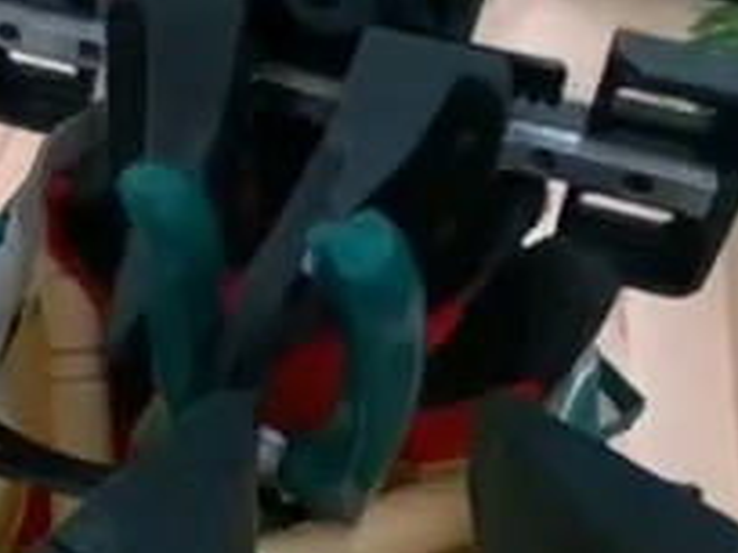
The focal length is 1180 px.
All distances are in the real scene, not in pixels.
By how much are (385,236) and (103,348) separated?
0.06 metres

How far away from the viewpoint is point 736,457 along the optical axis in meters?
0.44

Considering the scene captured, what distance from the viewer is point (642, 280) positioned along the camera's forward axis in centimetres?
26.4

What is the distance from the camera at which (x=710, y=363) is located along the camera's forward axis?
18.23 inches

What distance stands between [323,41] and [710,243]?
0.300ft

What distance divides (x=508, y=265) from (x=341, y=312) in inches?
3.00

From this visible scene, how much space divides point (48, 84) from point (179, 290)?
0.350 feet

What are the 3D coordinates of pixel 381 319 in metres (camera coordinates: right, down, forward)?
(0.001, 0.006, 0.177)

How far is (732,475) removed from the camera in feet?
1.41

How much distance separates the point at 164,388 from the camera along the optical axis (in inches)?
7.52

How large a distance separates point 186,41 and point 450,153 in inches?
2.20

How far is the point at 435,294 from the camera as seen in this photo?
22.5 cm

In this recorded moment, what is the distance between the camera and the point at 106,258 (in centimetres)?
21.0

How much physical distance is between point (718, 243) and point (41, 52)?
0.505 feet

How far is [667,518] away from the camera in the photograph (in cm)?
7.9

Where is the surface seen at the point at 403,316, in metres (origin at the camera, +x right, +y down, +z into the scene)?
(0.005, 0.006, 0.178)

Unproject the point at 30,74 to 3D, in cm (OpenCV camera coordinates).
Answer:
(-7.9, -4.7, 26.7)

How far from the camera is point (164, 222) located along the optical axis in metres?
0.18
